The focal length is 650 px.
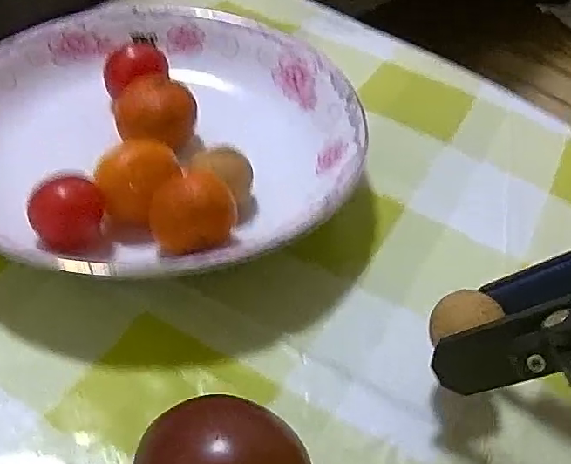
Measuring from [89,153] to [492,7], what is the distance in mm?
1173

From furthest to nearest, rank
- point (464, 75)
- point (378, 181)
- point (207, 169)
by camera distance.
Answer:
point (464, 75)
point (378, 181)
point (207, 169)

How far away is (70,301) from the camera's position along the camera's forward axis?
22.5 cm

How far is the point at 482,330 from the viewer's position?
0.560 feet

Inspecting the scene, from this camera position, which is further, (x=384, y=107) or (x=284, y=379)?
(x=384, y=107)

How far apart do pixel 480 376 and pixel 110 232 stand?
14.2 cm

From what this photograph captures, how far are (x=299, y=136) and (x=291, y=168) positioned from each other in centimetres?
2.1

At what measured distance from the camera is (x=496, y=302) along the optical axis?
0.194 m

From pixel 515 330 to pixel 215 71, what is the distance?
0.695 ft

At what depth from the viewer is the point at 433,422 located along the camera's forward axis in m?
0.207

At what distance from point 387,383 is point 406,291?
45mm

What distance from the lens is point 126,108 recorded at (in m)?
0.263

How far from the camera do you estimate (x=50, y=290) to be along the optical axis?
0.747 feet

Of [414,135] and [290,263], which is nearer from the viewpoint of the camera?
[290,263]

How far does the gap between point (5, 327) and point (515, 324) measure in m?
0.167

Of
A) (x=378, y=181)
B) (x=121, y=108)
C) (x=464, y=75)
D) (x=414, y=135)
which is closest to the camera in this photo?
(x=121, y=108)

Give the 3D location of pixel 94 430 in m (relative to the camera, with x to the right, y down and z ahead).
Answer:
(-0.059, 0.061, 0.189)

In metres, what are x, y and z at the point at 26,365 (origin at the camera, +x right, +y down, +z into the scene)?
(-0.087, 0.044, 0.202)

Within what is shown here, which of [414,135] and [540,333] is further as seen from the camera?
[414,135]

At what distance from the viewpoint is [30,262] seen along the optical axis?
19.4 centimetres

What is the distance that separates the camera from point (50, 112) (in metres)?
0.290

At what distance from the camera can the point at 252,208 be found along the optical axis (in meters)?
0.261

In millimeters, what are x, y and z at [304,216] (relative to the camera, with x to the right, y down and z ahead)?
(7, -5, 228)
